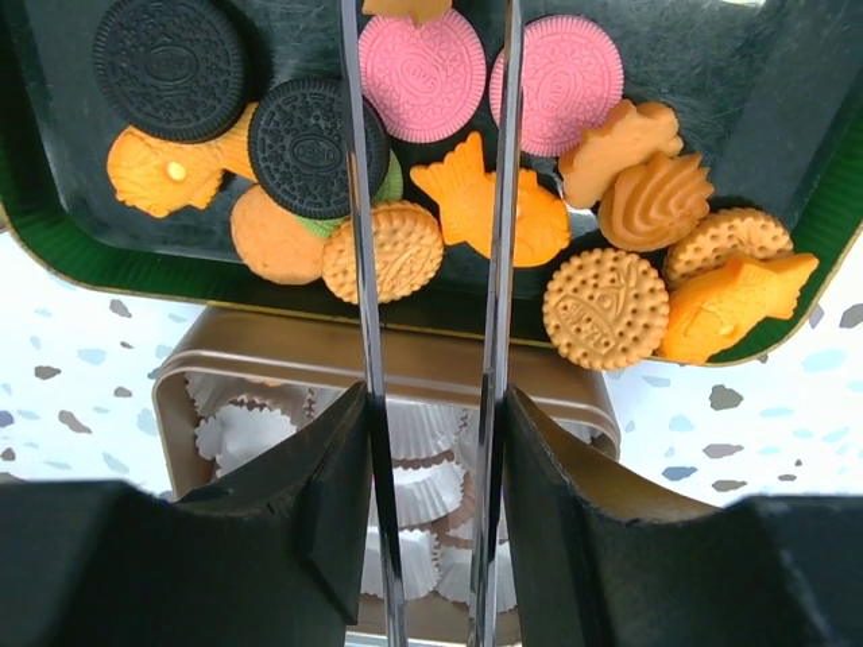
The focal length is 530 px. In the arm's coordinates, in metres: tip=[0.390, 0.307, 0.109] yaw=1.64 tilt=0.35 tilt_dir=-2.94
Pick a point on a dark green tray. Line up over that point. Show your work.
Dark green tray: pixel (762, 90)
Going straight down, the gripper lands at: (448, 270)
Offset right in the picture ≈ 0.108 m
Offset up in the picture ≈ 0.072 m
Picture right, in the arm's axes = (cos(yaw), sin(yaw)) = (cos(1.64), sin(1.64)) = (-0.069, 0.998)
Picture up, in the arm's axes = (-sin(yaw), cos(yaw)) = (-0.998, -0.069)
Move = offset right · picture right + offset up · picture up = 0.108 · (-0.069, 0.998) + 0.072 · (-0.998, -0.069) = (-0.079, 0.103) m
Target = tip + move = (0.390, 0.307) + (-0.079, 0.103) = (0.311, 0.410) m
Distance to move = √((-0.079)² + 0.103²) = 0.130 m
Lined up to begin with (within 0.02 m)? 0.130 ≥ 0.02, so no
